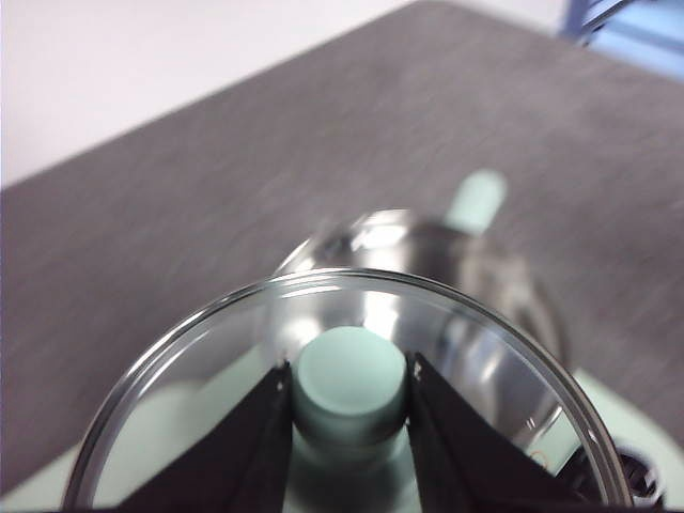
Operator: What is the true 3D distance from the surface at (624, 102) to the surface at (191, 325)? Give it in inches.
Robot: 26.3
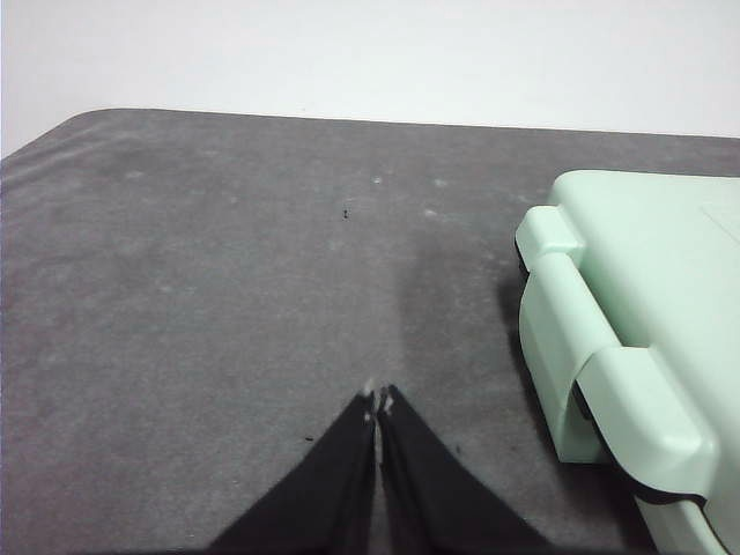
Operator: What is the true 3D distance from the surface at (275, 98) to the surface at (512, 290)? Give it in inches.
Robot: 17.6
